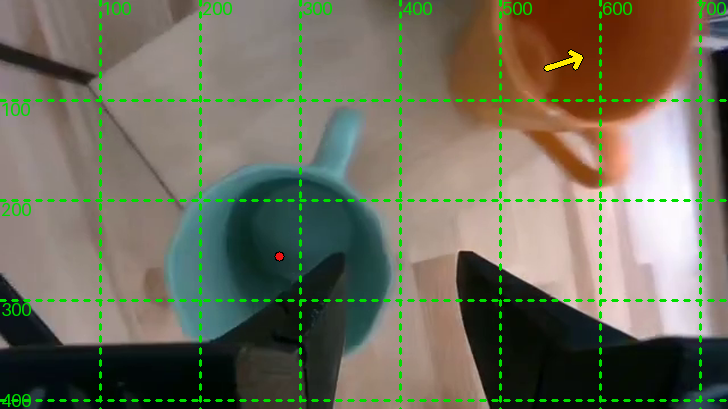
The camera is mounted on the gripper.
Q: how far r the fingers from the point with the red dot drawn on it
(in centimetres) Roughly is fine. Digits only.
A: 10
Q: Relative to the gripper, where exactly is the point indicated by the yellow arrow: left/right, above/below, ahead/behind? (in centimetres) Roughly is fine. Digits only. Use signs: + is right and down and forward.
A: [+11, -6, +14]
